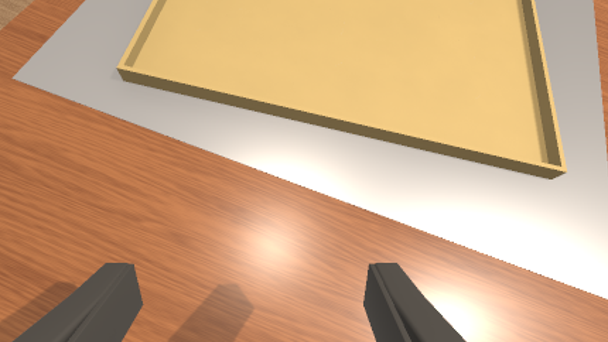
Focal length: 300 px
How far sideways must you move the gripper to be aligned with the tray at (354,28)? (in cm) Count right as positive.

+7.1

Measure how far the tray sits above or below the gripper's centerline in the wrist view. (in cm) Count down as positive.

-10.1

Determine whether the gripper is lined up with the surface at (317,301) to a tolerance of 2.7 centimeters. Reply YES or NO.

NO

Tell me whether the jaws would still fall short of the tray once pushed 40 centimeters along their axis. Reply YES or NO.

NO

